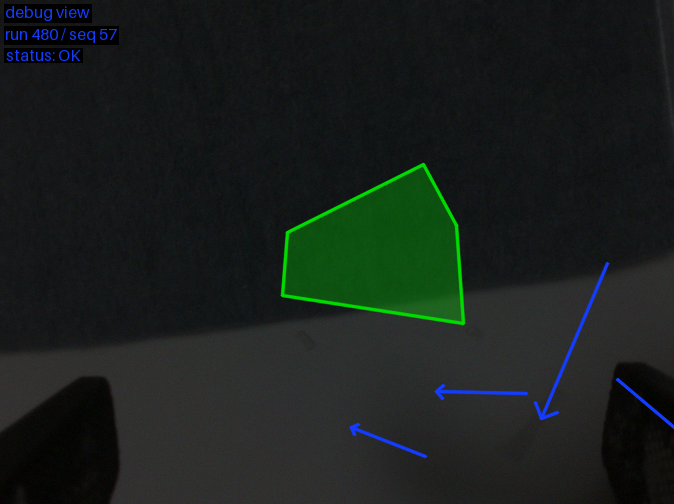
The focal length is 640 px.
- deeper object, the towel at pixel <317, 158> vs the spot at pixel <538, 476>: spot at pixel <538, 476>
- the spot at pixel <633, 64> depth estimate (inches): 9.4
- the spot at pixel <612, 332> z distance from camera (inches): 11.0
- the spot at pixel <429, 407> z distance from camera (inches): 11.4
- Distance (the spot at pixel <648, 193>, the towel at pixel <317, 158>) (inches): 5.0
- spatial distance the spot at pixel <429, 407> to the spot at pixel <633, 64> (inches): 6.4
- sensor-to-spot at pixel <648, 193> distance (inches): 9.8
